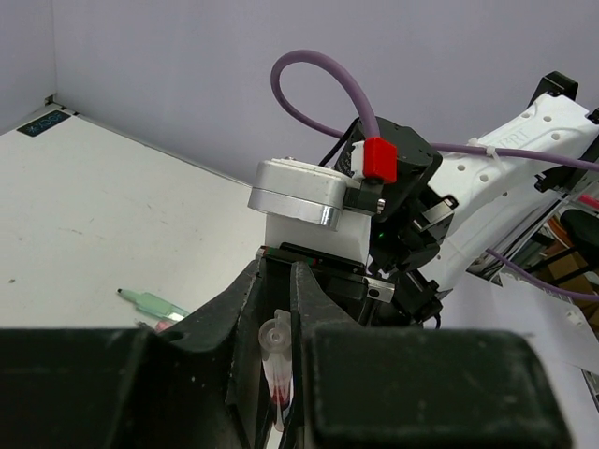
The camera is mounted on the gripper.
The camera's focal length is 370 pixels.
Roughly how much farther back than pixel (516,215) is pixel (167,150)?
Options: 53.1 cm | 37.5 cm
37.5 cm
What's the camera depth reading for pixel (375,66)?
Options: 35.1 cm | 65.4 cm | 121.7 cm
65.4 cm
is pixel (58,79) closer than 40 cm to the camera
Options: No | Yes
No
